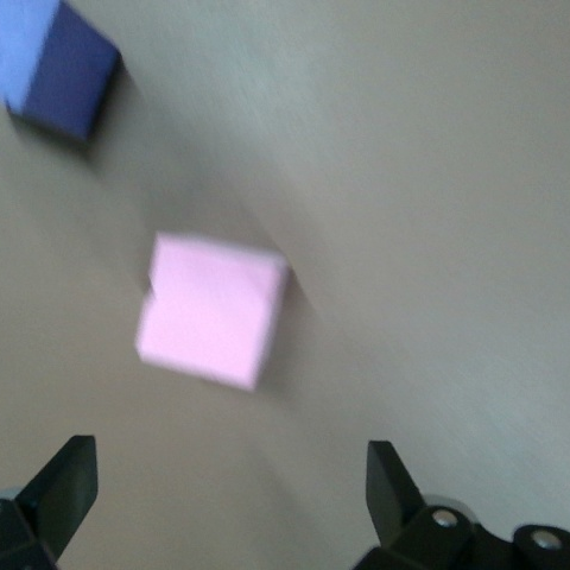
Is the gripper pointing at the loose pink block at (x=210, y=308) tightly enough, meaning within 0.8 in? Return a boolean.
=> false
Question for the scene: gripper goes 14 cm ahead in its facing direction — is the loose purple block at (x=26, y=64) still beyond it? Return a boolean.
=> false
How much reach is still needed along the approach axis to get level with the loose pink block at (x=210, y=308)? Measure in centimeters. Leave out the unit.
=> 6.2
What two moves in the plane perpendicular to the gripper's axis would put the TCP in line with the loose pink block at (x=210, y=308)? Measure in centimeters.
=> 1.4 to the left / 4.8 up
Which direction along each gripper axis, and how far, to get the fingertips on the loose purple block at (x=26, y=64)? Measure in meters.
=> 0.106 to the left / 0.168 up / 0.076 forward
